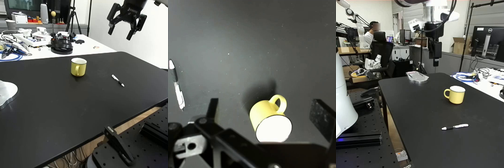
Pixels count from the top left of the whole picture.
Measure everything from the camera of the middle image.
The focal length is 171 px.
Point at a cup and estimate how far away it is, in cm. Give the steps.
Location: (262, 110)
Edge pixels: (252, 124), (286, 116)
Span in the image = √((286 − 252)² + (124 − 116)²) = 35 px
Real span ≈ 8.9 cm
Depth = focal length × real span ÷ span in the image = 171 × 8.9 ÷ 35 = 43.5 cm
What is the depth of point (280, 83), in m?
0.474
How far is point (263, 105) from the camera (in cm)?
45.5
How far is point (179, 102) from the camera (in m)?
0.448
